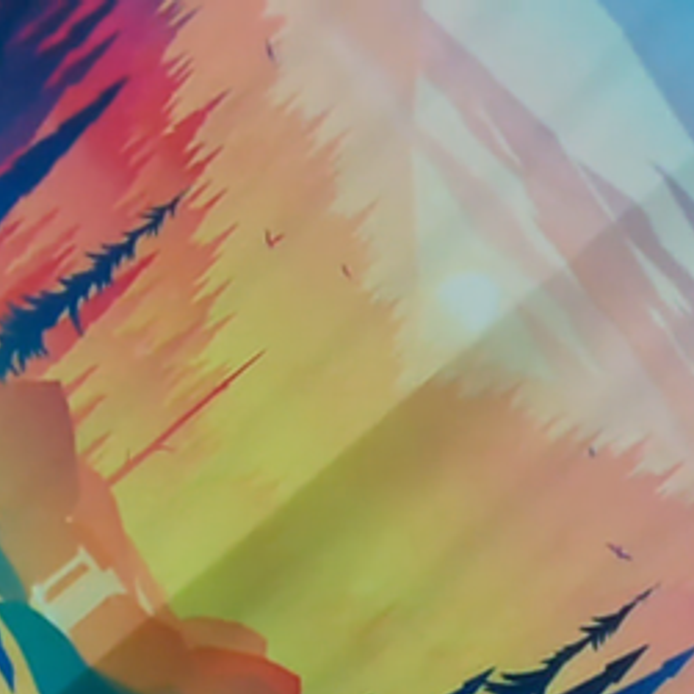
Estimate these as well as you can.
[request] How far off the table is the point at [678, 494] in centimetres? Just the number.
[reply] 0.0
